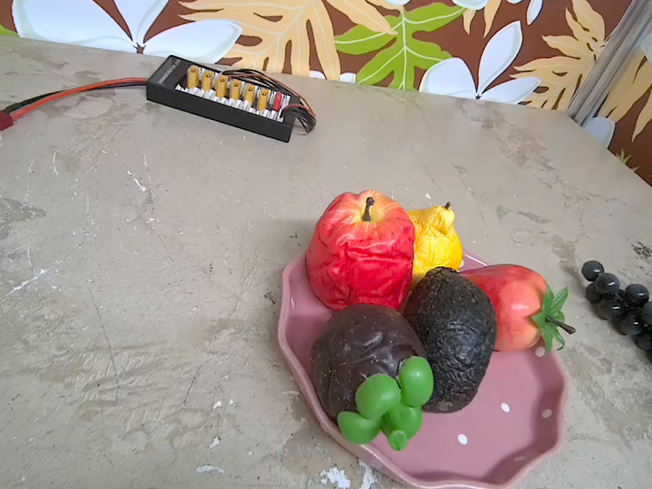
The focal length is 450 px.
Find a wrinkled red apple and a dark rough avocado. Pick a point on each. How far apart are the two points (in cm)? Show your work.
Wrinkled red apple: pixel (361, 248), depth ≈ 25.9 cm
Dark rough avocado: pixel (451, 319), depth ≈ 25.3 cm
Difference in the image plane ≈ 6.2 cm
Depth difference = 25.9 - 25.3 = 0.6 cm
Straight-line distance = √(difference in the image plane² + depth difference²) = √(6.2² + 0.6²) = 6.2 cm
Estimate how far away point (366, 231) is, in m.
0.264
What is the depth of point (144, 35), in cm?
51.6
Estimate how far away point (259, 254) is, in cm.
33.3
